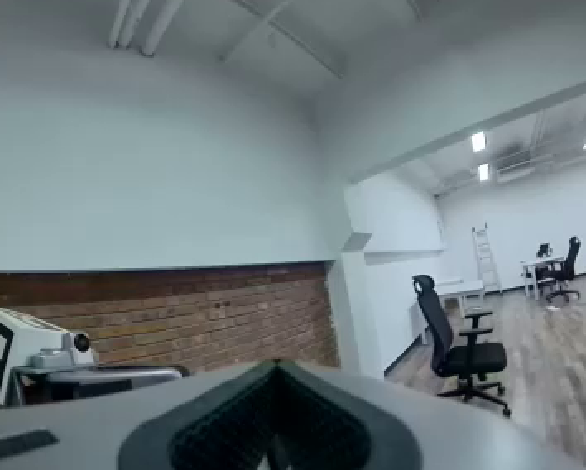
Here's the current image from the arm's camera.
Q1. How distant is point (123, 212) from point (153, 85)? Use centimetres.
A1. Looks like 89.1 cm.

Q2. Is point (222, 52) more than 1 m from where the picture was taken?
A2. yes

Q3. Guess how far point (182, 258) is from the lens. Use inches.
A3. Around 47.3 in.

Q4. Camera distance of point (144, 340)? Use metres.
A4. Its depth is about 1.057 m.

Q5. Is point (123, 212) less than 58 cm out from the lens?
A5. no

